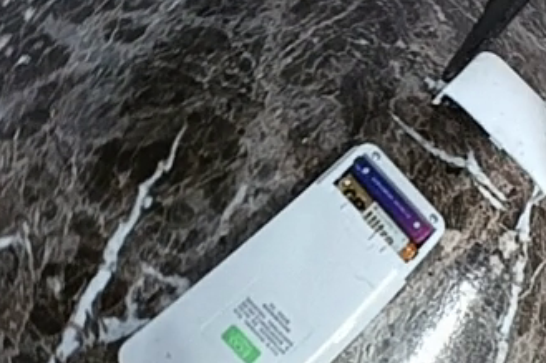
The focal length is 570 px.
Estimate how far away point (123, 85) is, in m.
0.24
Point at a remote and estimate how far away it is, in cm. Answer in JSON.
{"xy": [284, 320], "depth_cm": 19.5}
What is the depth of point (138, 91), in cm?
24.2
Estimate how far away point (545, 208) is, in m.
0.26
